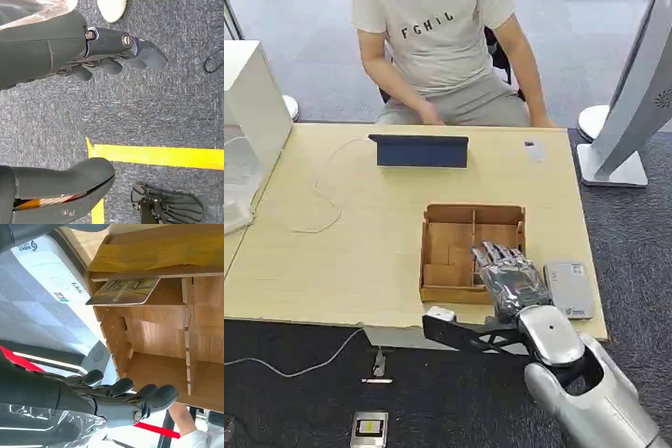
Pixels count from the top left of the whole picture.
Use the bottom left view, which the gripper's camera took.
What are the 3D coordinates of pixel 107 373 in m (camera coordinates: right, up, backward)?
(-0.029, -0.263, -1.434)

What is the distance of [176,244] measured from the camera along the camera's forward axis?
0.183 m

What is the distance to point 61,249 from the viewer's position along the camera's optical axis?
0.259m

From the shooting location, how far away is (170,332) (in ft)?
0.845

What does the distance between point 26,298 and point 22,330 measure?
4.073 feet

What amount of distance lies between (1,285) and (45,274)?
7.313 feet

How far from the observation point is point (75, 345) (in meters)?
3.080

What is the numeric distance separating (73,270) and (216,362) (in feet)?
0.738

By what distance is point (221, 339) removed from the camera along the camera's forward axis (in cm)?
22.6

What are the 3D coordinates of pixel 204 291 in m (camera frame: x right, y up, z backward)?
(0.087, 0.042, -0.184)

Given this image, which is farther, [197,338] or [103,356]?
[103,356]

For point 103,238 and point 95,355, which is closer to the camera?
point 103,238

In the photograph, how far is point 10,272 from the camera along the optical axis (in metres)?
1.907

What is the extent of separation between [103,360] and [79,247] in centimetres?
120.4

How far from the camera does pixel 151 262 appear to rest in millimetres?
183

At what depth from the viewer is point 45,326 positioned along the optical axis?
2.810 metres

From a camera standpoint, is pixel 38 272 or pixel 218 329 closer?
pixel 218 329

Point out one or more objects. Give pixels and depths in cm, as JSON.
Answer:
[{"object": "card", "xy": [124, 291], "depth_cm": 17.0}, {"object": "sensor", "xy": [50, 277], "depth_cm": 30.6}]
